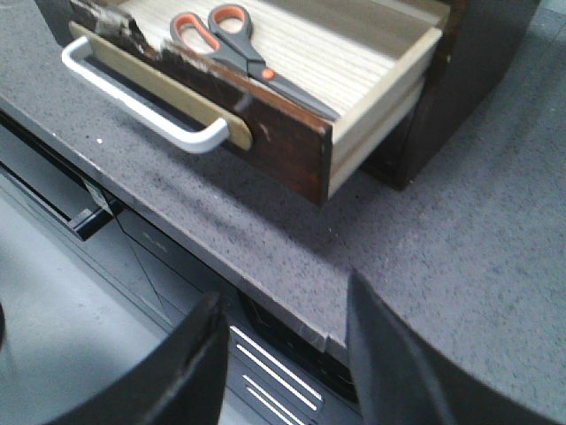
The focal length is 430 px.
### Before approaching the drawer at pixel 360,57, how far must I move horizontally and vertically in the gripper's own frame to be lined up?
6.6 cm right and 5.5 cm up.

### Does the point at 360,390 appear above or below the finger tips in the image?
Below.

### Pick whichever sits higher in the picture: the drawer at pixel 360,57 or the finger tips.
The drawer at pixel 360,57.

